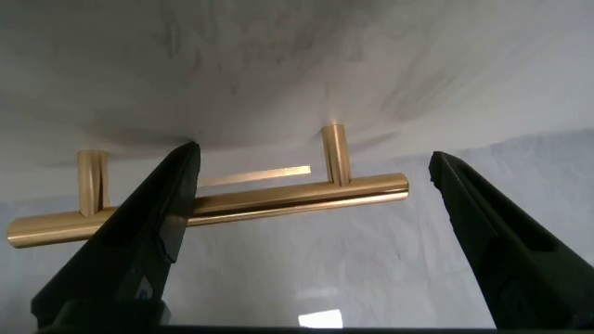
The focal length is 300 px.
(1) From where this photo was taken, how far away is the point at (572, 186) in centimeters?
Solution: 52.7 centimeters.
(2) How far into the scene is the point at (531, 150), counting from the camera in centimeters?
Solution: 53.1 centimeters.
(3) From where this photo was taken, how far away is the point at (543, 201) in centimeters?
Solution: 51.8 centimeters.
(4) I want to know how far the point at (558, 200) is from the camera. I need it in centimeters.
Solution: 52.0 centimeters.
(5) how far between the point at (543, 201) and the point at (558, 200)
I need it in centimeters.
Solution: 2.8 centimeters.
